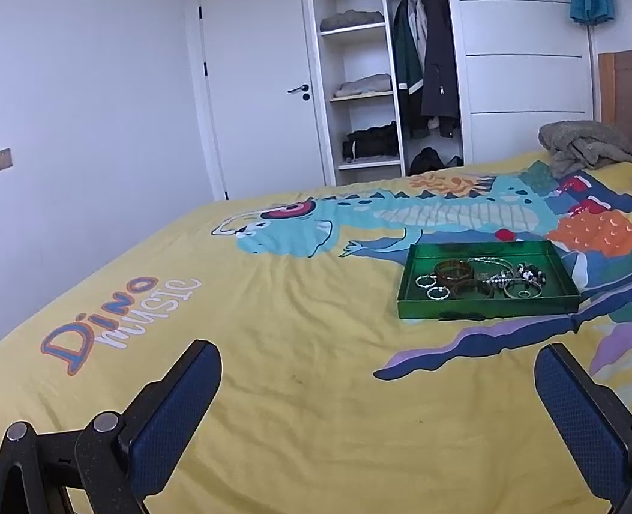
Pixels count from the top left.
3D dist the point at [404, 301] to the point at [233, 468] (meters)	0.4
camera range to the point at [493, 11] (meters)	1.4
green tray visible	yep
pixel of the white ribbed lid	not in the image
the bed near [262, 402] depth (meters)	0.5
